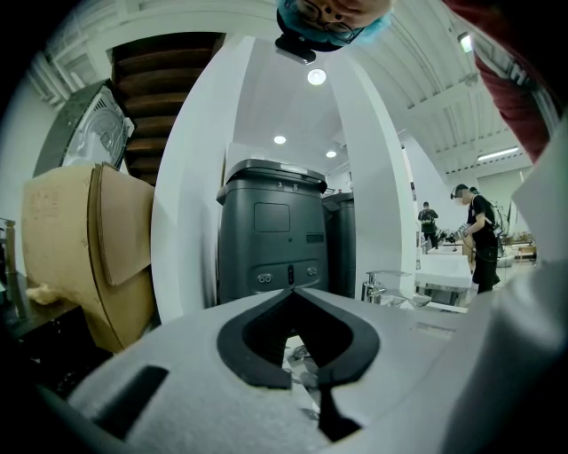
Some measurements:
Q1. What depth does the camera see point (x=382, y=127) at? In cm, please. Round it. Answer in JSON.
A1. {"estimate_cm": 43}

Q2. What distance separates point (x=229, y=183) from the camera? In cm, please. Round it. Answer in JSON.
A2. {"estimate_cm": 52}

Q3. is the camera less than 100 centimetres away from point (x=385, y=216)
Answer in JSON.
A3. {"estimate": true}

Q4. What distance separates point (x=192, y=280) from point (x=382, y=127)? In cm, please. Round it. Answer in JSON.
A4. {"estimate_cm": 102}

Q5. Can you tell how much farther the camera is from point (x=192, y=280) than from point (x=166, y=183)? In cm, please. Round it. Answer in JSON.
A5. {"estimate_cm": 12}

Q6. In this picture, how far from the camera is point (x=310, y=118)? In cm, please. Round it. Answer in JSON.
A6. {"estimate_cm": 408}

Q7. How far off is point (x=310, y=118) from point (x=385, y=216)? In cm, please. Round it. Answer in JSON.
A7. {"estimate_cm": 528}

